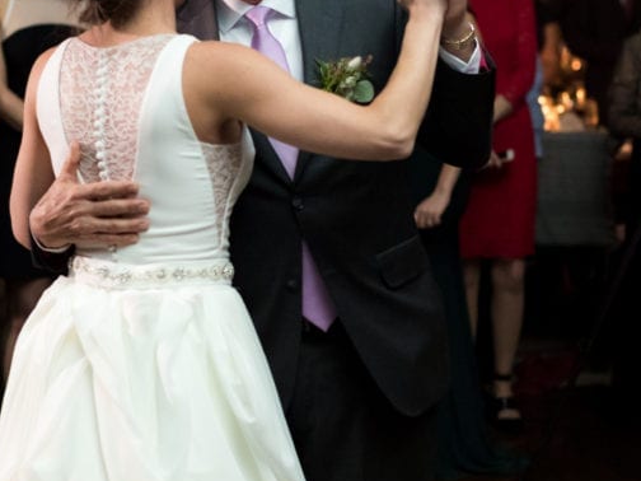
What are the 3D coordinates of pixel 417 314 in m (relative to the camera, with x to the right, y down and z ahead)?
(0.16, 0.12, 2.63)

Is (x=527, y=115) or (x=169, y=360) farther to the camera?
(x=527, y=115)

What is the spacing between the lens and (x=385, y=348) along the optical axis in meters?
2.58

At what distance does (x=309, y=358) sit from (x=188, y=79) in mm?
571

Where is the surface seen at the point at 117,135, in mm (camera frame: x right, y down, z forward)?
(-288, -149, 2253)

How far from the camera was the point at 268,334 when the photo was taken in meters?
2.53

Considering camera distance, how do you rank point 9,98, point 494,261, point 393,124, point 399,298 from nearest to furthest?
point 393,124 < point 399,298 < point 9,98 < point 494,261

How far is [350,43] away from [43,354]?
27.8 inches

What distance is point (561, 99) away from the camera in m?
7.18

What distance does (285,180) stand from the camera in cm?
250

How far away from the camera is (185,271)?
2.34 m

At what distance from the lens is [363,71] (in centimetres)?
247

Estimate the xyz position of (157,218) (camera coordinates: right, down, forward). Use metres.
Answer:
(-0.24, -0.03, 2.32)

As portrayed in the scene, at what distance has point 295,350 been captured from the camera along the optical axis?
2.53 metres

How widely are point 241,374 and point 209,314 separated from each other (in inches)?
3.9

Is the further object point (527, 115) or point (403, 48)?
point (527, 115)

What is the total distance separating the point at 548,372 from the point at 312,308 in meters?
3.79

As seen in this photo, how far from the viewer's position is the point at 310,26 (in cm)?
256

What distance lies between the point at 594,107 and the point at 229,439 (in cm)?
506

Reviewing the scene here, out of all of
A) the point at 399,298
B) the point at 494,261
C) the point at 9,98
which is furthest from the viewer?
the point at 494,261

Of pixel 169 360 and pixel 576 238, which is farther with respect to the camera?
pixel 576 238

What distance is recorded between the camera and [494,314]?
5.41 meters

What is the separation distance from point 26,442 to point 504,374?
10.9 feet
